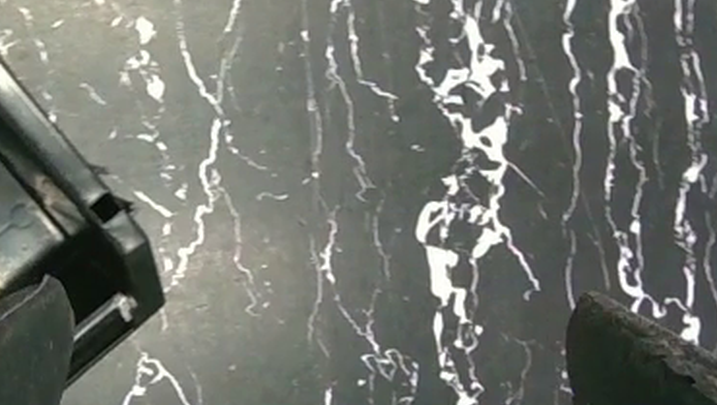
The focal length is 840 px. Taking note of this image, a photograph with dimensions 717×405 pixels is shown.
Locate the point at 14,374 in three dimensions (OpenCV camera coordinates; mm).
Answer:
(-51, 25, 121)

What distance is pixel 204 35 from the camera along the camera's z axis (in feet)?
1.068

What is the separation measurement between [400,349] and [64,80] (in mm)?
199

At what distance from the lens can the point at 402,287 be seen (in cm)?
39.6

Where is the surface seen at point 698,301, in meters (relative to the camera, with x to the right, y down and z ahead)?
(0.210, 0.061, 0.528)

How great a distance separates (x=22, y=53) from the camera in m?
0.289

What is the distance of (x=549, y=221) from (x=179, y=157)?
8.24 inches

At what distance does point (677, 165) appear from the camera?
0.499 meters

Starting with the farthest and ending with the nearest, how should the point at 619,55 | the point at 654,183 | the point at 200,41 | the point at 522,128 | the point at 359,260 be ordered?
the point at 654,183 → the point at 619,55 → the point at 522,128 → the point at 359,260 → the point at 200,41

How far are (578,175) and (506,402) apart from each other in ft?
0.414

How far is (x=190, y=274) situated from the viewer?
0.336m

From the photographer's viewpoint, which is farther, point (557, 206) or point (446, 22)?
point (557, 206)

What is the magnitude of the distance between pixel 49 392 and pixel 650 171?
0.413 metres

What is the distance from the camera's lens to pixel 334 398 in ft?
1.259

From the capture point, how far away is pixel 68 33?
29.7cm

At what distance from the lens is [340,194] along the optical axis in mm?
371

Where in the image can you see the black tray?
[10, 159]

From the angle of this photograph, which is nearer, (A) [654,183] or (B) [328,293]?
(B) [328,293]
